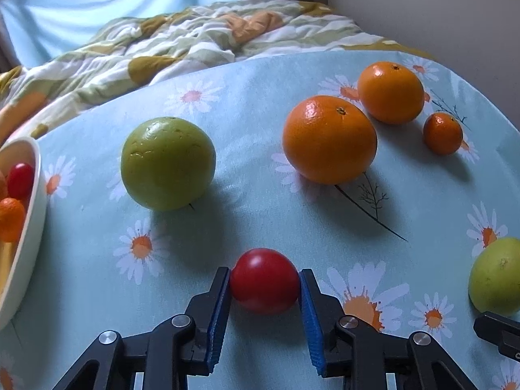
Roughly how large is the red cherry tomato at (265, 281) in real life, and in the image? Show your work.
Actual size ≈ 3.0 cm
Edges: (248, 310), (282, 255)
Size in the image = √((282 − 248)² + (310 − 255)²) = 65 px
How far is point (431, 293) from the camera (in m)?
0.122
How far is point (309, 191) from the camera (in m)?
0.155
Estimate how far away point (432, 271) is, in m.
0.129
